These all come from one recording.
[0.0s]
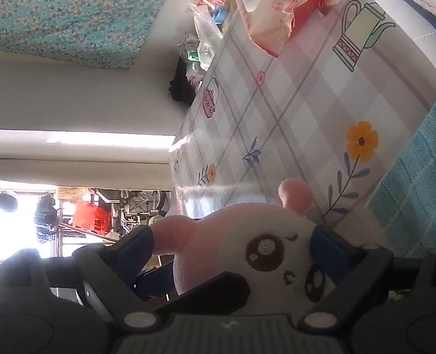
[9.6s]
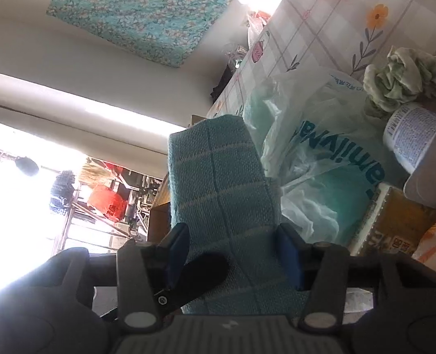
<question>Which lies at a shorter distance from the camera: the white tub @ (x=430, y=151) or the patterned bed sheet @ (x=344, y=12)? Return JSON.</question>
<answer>{"answer": "white tub"}</answer>
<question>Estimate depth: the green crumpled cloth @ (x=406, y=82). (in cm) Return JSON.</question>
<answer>{"answer_cm": 18.1}</answer>
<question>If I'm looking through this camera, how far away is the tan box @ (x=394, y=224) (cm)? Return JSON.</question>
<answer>{"answer_cm": 18.7}</answer>
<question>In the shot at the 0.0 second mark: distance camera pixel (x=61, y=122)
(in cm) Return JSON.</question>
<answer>{"answer_cm": 161.7}</answer>
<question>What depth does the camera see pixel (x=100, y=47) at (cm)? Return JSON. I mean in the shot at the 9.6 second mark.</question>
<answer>{"answer_cm": 203.7}</answer>
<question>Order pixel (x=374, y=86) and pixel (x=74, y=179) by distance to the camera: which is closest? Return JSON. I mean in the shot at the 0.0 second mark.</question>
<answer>{"answer": "pixel (x=374, y=86)"}</answer>
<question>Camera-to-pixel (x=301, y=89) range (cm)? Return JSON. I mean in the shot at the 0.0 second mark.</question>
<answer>{"answer_cm": 31.2}</answer>
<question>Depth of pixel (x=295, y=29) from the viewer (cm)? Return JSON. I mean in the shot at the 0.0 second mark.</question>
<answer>{"answer_cm": 30.6}</answer>
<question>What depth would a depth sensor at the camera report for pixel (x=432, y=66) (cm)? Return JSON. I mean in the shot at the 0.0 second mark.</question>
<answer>{"answer_cm": 16.9}</answer>
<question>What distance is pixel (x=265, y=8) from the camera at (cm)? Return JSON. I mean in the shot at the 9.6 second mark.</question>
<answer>{"answer_cm": 175.7}</answer>
